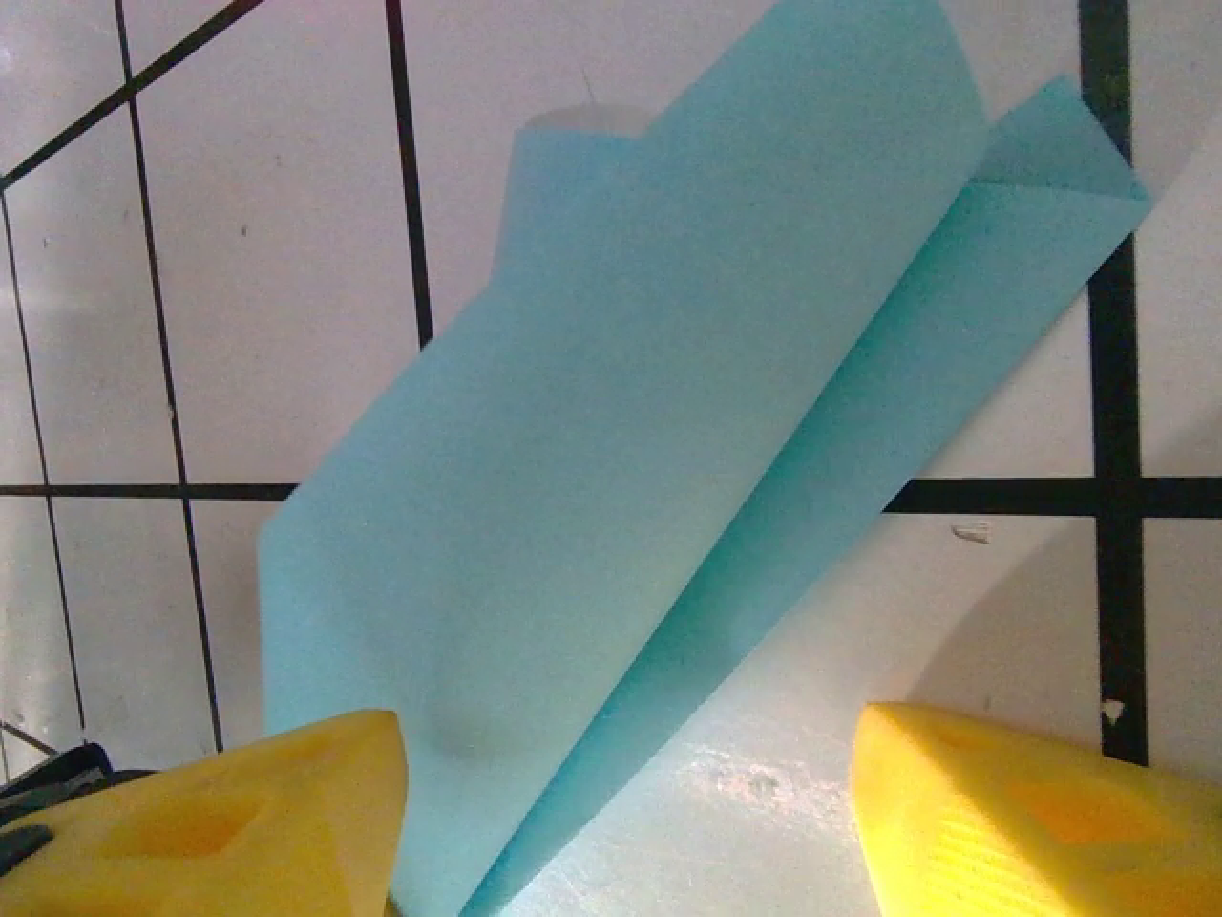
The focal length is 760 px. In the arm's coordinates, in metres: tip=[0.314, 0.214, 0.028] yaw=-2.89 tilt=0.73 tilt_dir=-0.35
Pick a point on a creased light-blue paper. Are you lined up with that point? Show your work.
Creased light-blue paper: at (1054, 199)
Going straight down, the gripper lands at: (686, 708)
Error right in the image ~ 0.044 m
Error up in the image ~ 0.061 m
Image right, in the arm's axes = (cos(yaw), sin(yaw)) = (cos(-2.89), sin(-2.89)) = (-0.969, -0.249)
Image up, in the arm's axes = (-sin(yaw), cos(yaw)) = (0.249, -0.969)
Move = error right * image right + error up * image up = 0.044 * (-0.969, -0.249) + 0.061 * (0.249, -0.969) = (-0.027, -0.070) m
Goal = tip + move = (0.314, 0.214) + (-0.027, -0.070) = (0.287, 0.144) m
Length of the move = sqrt((-0.027)**2 + (-0.070)**2) = 0.075 m
Lined up (within 0.02 m)? 0.075 >= 0.02, so no
